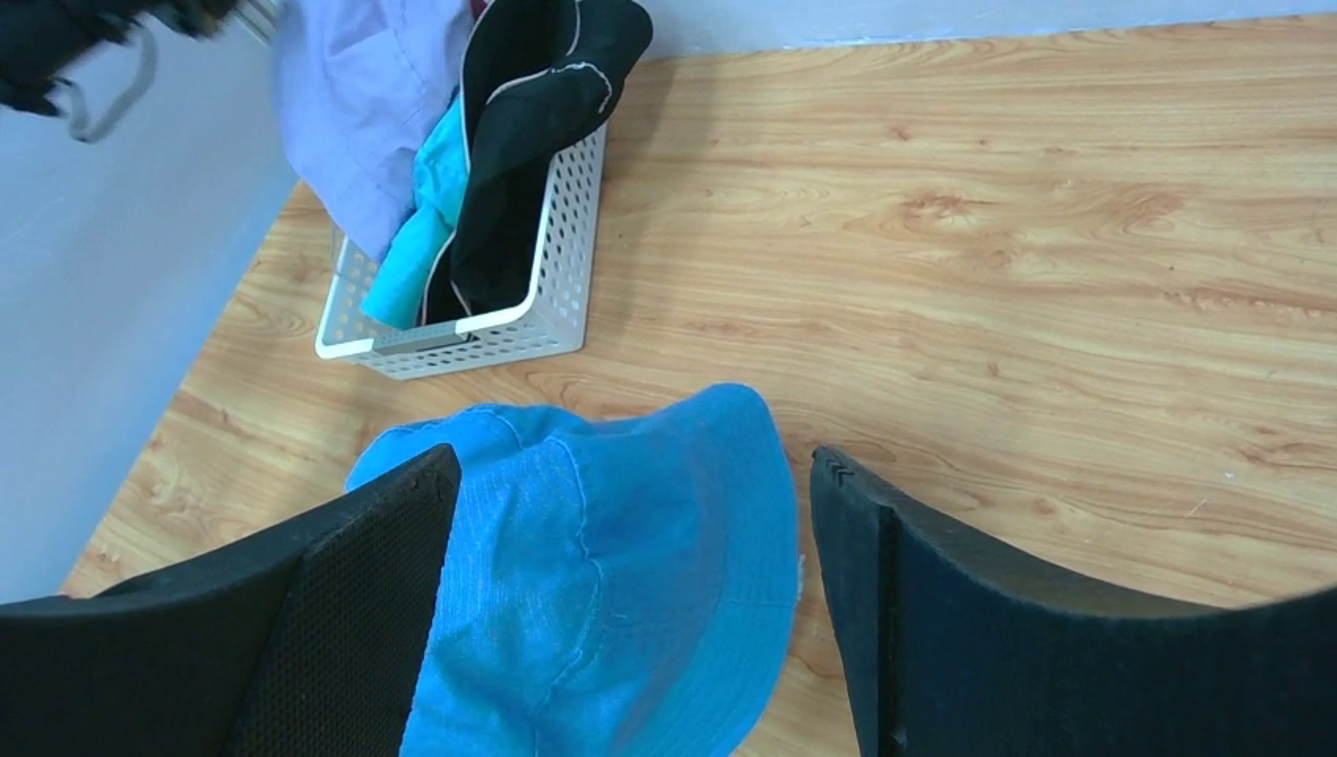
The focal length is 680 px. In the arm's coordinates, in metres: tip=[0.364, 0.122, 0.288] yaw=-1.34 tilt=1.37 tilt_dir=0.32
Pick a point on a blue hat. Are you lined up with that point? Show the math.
Blue hat: at (620, 595)
Spot straight below the gripper: (846, 624)
Gap right in the image ~ -0.042 m
Gap up in the image ~ -0.013 m (as if seen from straight overhead; perspective puts the point's pixel above the landing spot)
Image right, in the arm's axes = (cos(yaw), sin(yaw)) = (cos(-1.34), sin(-1.34)) = (0.229, -0.973)
Image up, in the arm's axes = (-sin(yaw), cos(yaw)) = (0.973, 0.229)
Move = gap right * image right + gap up * image up = -0.042 * (0.229, -0.973) + (-0.013) * (0.973, 0.229) = (-0.022, 0.038) m
Target = tip + move = (0.364, 0.122) + (-0.022, 0.038) = (0.342, 0.160) m
Distance to move = sqrt((-0.022)**2 + 0.038**2) = 0.044 m
Lined up (within 0.02 m)? 0.044 >= 0.02, so no
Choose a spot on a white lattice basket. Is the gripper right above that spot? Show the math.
White lattice basket: at (536, 330)
Spot straight below the gripper: (846, 624)
Gap right in the image ~ -0.186 m
Gap up in the image ~ 0.203 m
Image right, in the arm's axes = (cos(yaw), sin(yaw)) = (cos(-1.34), sin(-1.34)) = (0.229, -0.973)
Image up, in the arm's axes = (-sin(yaw), cos(yaw)) = (0.973, 0.229)
Move = gap right * image right + gap up * image up = -0.186 * (0.229, -0.973) + 0.203 * (0.973, 0.229) = (0.155, 0.227) m
Target = tip + move = (0.364, 0.122) + (0.155, 0.227) = (0.519, 0.349) m
Distance to move = sqrt(0.155**2 + 0.227**2) = 0.275 m
Lined up (within 0.02 m)? 0.275 >= 0.02, so no
